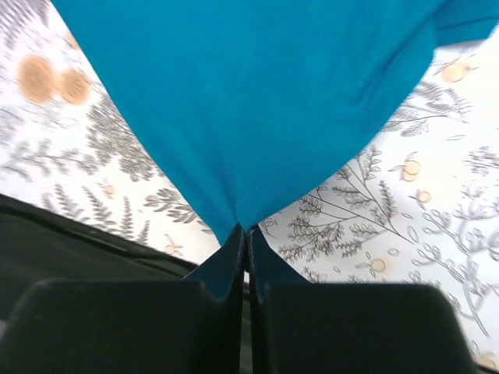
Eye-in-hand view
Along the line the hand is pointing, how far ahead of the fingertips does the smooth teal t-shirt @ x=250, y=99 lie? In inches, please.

~3.9 in

